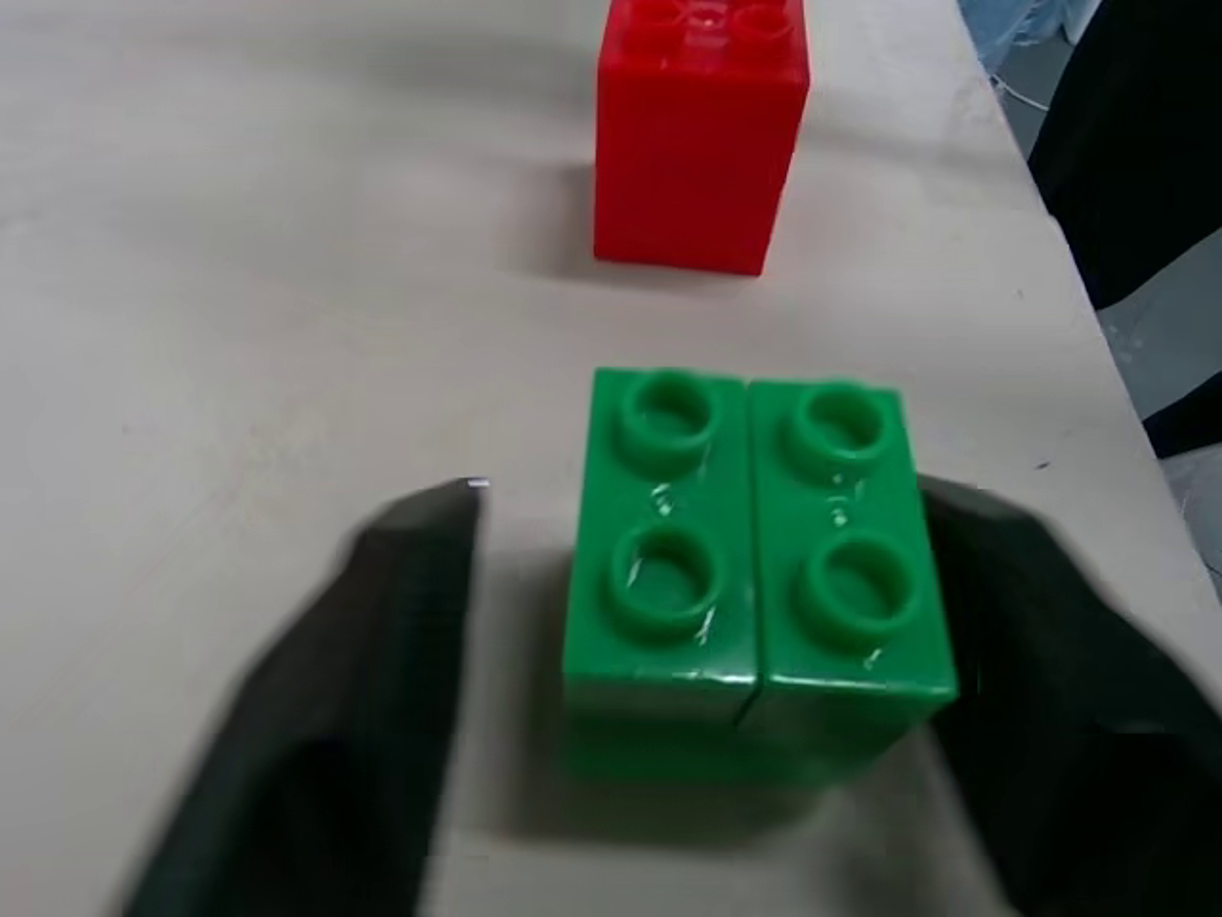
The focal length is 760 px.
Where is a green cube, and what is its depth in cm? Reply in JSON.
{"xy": [854, 648], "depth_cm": 6.7}
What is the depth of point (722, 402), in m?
0.082
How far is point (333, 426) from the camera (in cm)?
11.6
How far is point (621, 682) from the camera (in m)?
0.067
